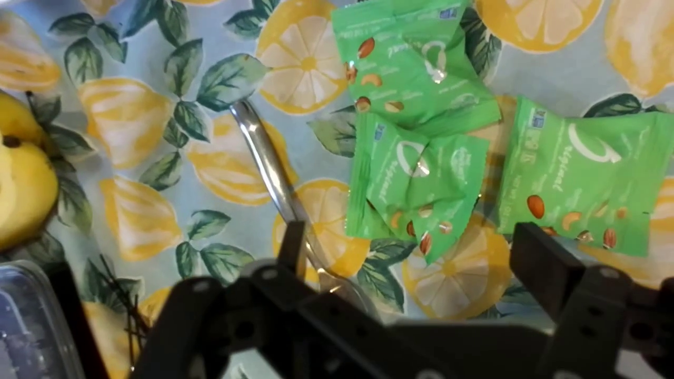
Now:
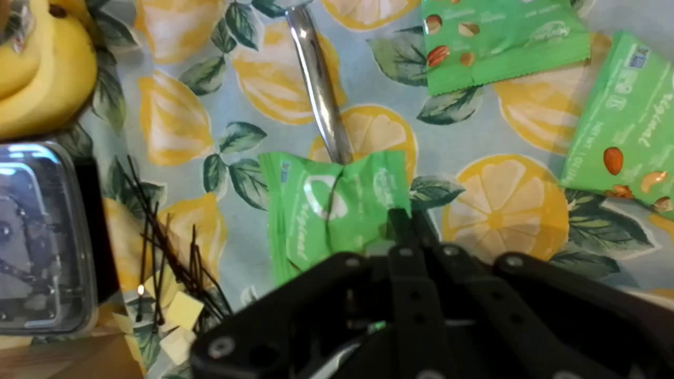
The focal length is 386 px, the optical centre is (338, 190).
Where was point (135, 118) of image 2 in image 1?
[102, 218]
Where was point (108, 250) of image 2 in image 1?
[95, 350]
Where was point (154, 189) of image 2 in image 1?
[131, 283]
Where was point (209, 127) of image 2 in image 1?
[175, 218]
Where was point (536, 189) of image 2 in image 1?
[479, 236]
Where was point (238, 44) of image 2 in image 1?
[190, 138]
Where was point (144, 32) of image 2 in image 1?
[98, 138]
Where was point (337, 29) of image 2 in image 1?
[279, 116]
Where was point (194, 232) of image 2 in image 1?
hidden
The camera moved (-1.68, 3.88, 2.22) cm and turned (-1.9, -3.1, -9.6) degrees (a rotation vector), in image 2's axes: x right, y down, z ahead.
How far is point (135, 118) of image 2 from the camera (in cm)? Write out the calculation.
Same point in image 1: (102, 218)
Lens distortion: small
Corrected for the turn = (102, 218) rotated by (1.9, 3.1, 9.6) degrees = (130, 168)
Disparity in y = 168 − 118 = 50 px
Pixels from centre = 168 − 190 = -22 px
Depth = (focal length × move down − pixels from centre × move ahead) / disparity = (386 × 3.88 − (-22) × 2.22) / 50 = (1497.68 − (-48.84)) / 50 = 1546.52 / 50 = 30.9 cm
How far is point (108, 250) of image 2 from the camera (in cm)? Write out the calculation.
Same point in image 1: (95, 350)
Lens distortion: small
Corrected for the turn = (95, 350) rotated by (1.9, 3.1, 9.6) degrees = (105, 291)
Disparity in y = 291 − 250 = 41 px
Pixels from centre = 291 − 190 = 101 px
Depth = (focal length × move down − pixels from centre × move ahead) / disparity = (386 × 3.88 − 101 × 2.22) / 41 = (1497.68 − 224.22) / 41 = 1273.46 / 41 = 31.1 cm
